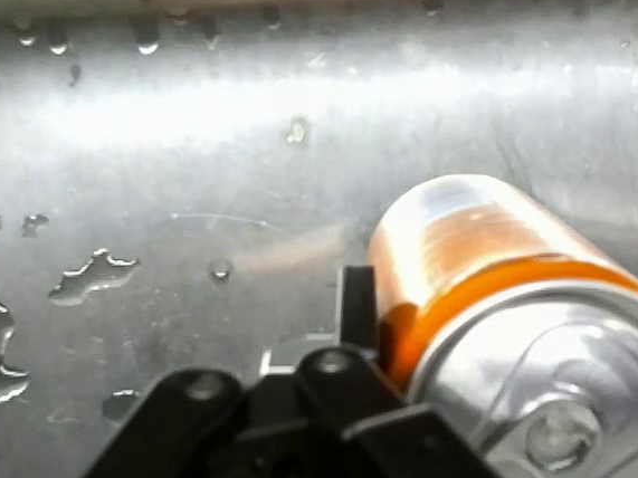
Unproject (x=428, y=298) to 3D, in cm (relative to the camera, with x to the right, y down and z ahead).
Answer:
(2.0, 1.1, 15.0)

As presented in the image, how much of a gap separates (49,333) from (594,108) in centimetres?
15.8

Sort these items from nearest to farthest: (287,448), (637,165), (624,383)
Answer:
(287,448) < (624,383) < (637,165)

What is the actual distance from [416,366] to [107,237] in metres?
0.113

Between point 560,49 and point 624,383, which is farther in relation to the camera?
point 560,49

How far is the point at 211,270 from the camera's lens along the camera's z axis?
222 mm

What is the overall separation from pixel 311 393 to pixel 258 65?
125mm

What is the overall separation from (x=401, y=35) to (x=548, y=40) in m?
0.040

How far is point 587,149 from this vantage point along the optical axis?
218 millimetres

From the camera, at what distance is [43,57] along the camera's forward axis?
221 millimetres

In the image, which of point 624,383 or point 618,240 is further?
point 618,240

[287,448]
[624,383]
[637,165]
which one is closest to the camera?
[287,448]

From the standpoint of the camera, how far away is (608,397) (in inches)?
5.41

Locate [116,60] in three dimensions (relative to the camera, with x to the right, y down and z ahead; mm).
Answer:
(-53, -47, 221)

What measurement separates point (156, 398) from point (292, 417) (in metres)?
0.019

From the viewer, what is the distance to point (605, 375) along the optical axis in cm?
13.7

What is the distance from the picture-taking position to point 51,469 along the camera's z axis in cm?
22.4

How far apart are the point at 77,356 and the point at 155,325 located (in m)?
0.022

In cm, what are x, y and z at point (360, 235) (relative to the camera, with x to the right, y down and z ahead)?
(1.1, -0.1, 22.1)

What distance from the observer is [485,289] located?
141mm

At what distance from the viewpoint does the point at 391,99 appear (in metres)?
0.220

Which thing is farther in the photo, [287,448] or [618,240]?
[618,240]

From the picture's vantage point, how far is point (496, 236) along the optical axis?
6.44 inches
